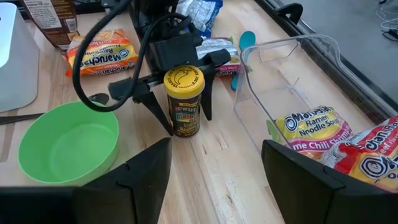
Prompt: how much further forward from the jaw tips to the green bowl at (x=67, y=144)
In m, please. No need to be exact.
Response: 0.17

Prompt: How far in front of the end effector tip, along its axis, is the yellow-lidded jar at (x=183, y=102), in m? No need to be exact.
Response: 0.14

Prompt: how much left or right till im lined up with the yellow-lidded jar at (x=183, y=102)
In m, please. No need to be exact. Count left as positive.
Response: 0.03

